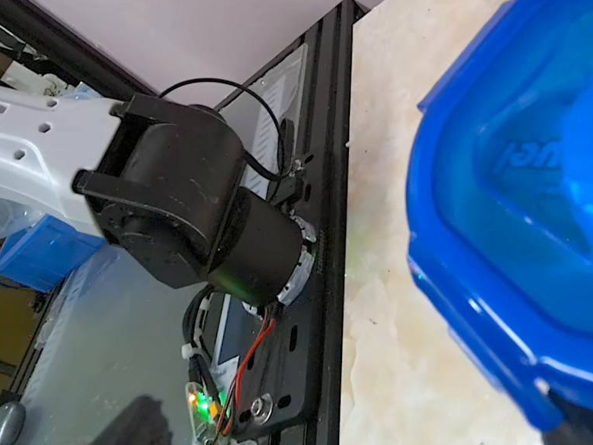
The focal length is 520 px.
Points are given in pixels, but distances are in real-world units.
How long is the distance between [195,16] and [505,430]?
1.749 ft

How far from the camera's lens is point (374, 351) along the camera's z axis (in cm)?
30.7

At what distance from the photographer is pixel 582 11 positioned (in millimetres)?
101

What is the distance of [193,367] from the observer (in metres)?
0.411

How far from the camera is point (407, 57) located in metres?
0.417

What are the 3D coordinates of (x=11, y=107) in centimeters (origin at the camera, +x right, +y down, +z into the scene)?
(-16.2, -6.4, 31.1)

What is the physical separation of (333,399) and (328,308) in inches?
2.14

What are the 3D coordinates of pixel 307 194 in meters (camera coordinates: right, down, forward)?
(0.010, -0.023, 0.416)

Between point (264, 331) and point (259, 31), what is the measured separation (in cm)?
37.2

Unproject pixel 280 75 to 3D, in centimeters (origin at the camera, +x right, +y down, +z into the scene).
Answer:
(-1.8, -16.2, 59.4)

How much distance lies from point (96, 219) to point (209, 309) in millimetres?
165

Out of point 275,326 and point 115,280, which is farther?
point 115,280

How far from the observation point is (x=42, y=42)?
612mm

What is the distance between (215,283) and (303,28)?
36.0cm

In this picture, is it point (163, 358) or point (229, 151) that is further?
point (163, 358)

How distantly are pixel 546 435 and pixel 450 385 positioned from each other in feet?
0.500

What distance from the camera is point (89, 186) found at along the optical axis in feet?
0.948

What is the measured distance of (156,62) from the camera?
2.190 feet

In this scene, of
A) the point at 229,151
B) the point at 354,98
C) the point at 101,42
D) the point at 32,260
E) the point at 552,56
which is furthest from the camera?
the point at 32,260

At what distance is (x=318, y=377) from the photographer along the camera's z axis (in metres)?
0.329

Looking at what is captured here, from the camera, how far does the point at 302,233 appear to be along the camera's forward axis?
0.372 m

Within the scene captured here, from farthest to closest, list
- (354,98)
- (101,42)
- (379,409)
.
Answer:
(101,42) → (354,98) → (379,409)
